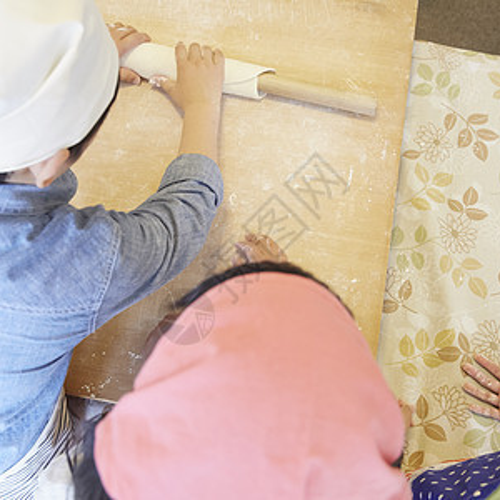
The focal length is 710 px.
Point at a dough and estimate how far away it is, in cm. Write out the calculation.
Pixel: (165, 67)
Opposite edges: (124, 55), (272, 70)
Size in pixels = √((272 - 124)² + (70 - 55)²) = 149 px
True size ≈ 20.0 cm
Depth = focal length · true size / size in pixels = 710 · 20.0 / 149 = 95.3 cm
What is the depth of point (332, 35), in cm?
99.1
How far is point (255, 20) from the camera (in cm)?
99.5
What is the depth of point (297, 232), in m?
0.922
